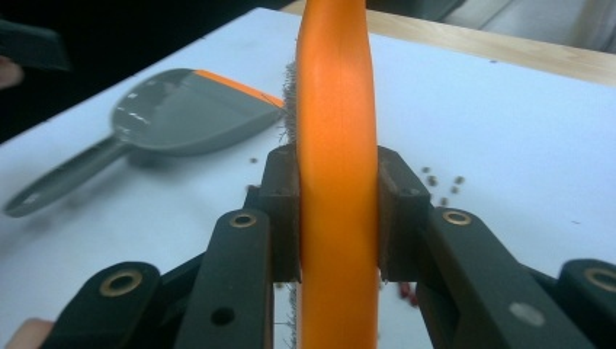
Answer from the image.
Q1. Would the orange handle at (337, 181) be farther from the viewpoint than the spot at (615, 156)? Write 1 for yes and 0 for no.
A1. 0

Q2. please estimate depth for the spot at (408, 61)
A2. 36.7 centimetres.

Q3. How far away does the spot at (140, 234) sit from the point where this was shot?
A3. About 26.0 centimetres.

Q4. In this picture, how far from the camera is the spot at (542, 124)?
A4. It's 27.1 centimetres away.

Q5. the depth at the spot at (558, 186)?
A5. Looks like 22.8 centimetres.

Q6. Let me know whether the spot at (161, 198) is farther from the camera than 40 centimetres. Write 1 for yes and 0 for no.
A6. 0

Q7. Let me know the depth of the spot at (240, 167).
A7. 29.4 centimetres.

